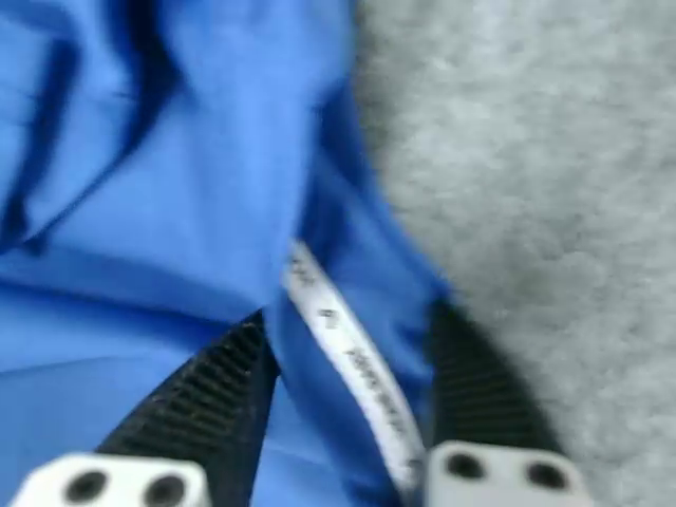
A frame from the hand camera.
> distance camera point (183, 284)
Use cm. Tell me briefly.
Looks like 12.6 cm.
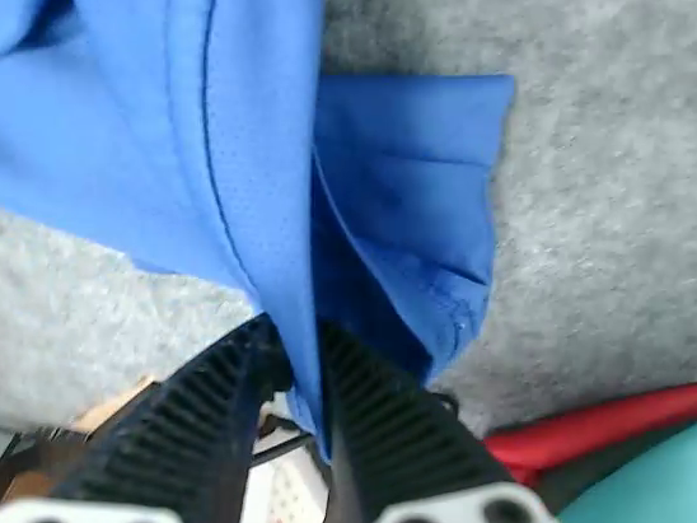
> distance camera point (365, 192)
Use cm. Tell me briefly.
Looks like 16.5 cm.
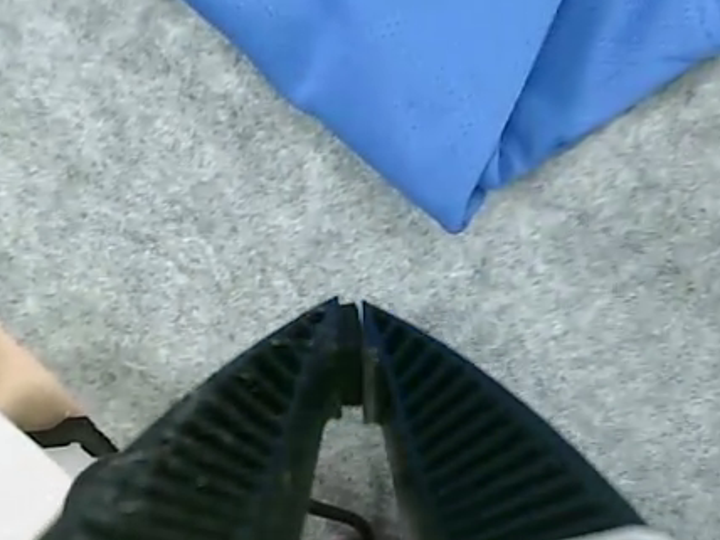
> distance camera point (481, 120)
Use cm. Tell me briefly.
Looks like 15.2 cm.
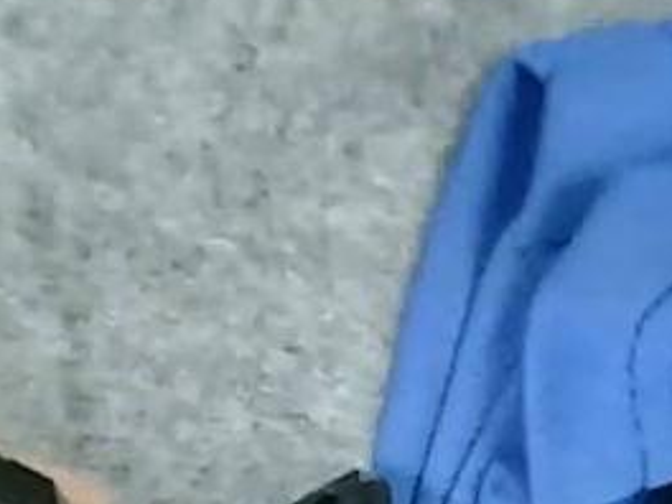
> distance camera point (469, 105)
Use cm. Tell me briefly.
Looks like 10.8 cm.
